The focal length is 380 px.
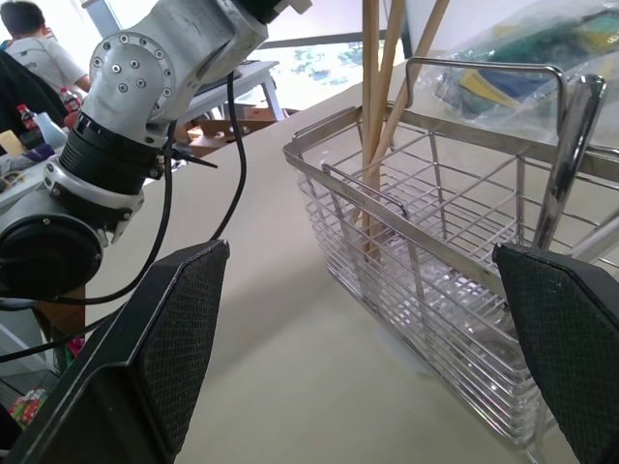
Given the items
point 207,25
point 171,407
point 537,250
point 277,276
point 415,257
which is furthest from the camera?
point 277,276

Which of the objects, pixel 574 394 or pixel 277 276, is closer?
pixel 574 394

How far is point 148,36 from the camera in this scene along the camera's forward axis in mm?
238

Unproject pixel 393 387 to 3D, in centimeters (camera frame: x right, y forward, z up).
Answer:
(5.9, 25.8, -10.5)

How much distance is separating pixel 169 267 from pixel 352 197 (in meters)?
0.134

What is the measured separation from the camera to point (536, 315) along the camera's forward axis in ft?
0.271

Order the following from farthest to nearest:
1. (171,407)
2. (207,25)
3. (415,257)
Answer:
1. (207,25)
2. (415,257)
3. (171,407)

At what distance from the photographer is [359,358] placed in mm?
285

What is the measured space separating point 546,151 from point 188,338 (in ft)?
0.580

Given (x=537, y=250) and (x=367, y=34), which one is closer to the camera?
(x=537, y=250)

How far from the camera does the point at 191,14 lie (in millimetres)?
238

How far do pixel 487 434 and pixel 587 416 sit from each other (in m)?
0.180

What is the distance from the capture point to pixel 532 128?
0.434m

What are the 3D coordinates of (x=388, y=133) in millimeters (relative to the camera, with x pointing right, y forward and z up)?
(59, 274, 71)

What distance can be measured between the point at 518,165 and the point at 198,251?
0.184 metres

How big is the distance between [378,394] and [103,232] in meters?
0.224

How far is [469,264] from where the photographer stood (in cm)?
14.7

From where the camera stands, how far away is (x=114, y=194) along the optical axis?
26.8 centimetres

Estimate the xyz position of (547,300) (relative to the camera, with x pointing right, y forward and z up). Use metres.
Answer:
(0.050, 0.078, -0.014)

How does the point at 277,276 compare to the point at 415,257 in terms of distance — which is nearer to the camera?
the point at 415,257

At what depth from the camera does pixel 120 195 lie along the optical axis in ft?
0.890

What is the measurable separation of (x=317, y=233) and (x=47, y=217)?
0.191 meters

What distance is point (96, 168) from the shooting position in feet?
0.836
